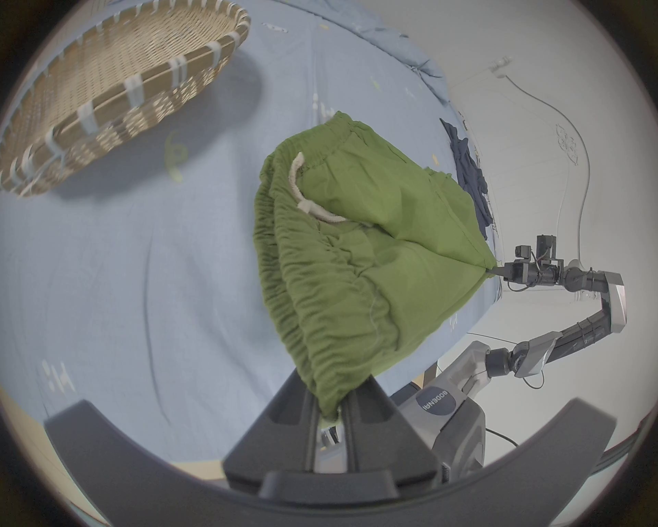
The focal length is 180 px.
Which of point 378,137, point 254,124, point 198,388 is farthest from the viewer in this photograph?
point 378,137

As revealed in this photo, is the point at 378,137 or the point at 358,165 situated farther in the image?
the point at 378,137

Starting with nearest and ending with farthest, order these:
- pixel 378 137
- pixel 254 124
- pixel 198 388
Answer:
pixel 198 388 < pixel 254 124 < pixel 378 137

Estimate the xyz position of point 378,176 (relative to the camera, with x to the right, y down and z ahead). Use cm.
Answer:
(4.8, -8.3, 15.7)

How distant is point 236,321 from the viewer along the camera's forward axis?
12.6cm

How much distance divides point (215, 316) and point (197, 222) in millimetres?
73

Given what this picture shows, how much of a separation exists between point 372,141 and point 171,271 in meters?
0.23

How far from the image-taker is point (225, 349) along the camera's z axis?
0.12 metres

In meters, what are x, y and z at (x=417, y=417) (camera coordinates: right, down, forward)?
(0.140, 0.245, 0.209)

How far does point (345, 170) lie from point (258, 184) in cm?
7.8

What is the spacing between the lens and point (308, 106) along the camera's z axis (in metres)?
0.17

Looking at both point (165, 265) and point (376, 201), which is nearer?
point (165, 265)

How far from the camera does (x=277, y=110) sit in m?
0.15

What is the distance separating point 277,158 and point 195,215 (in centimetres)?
7.8

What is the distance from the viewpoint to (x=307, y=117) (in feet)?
0.57

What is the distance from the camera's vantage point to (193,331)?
0.351ft

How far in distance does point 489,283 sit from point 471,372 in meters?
0.40

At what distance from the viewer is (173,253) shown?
0.10 meters

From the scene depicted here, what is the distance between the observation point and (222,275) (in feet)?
0.41

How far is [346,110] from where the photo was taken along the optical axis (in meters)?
0.21

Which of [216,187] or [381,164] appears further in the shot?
[381,164]

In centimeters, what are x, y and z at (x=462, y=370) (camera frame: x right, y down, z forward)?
(33.5, 26.8, 33.9)

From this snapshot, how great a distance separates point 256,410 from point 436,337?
12.19 inches
